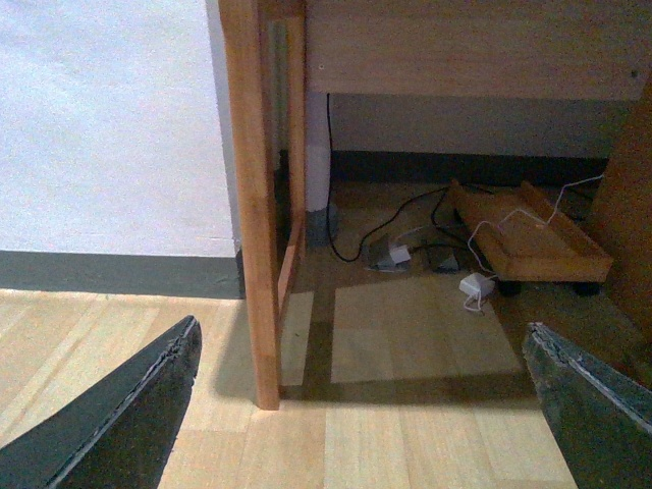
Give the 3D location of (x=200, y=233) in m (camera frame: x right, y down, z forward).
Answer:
(-0.259, -0.034, 0.839)

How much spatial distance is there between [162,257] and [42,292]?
333mm

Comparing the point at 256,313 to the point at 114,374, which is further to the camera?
the point at 256,313

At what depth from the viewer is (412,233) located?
1196mm

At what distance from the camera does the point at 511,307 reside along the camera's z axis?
3.037 ft

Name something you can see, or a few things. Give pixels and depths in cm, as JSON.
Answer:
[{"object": "floor", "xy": [408, 437], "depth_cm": 63.7}]

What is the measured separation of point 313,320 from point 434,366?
26.2cm

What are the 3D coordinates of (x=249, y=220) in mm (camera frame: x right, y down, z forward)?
(-91, -36, 488)

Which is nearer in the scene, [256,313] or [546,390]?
[546,390]

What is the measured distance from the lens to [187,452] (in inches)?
24.20

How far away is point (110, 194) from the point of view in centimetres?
79.4

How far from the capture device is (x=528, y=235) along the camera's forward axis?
101.4cm

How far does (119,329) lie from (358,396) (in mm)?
513

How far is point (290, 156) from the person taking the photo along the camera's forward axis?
0.899m

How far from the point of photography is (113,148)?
0.742 metres

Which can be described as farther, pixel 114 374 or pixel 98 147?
pixel 98 147

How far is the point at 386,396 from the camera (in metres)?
0.707

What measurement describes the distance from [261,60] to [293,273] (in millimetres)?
547
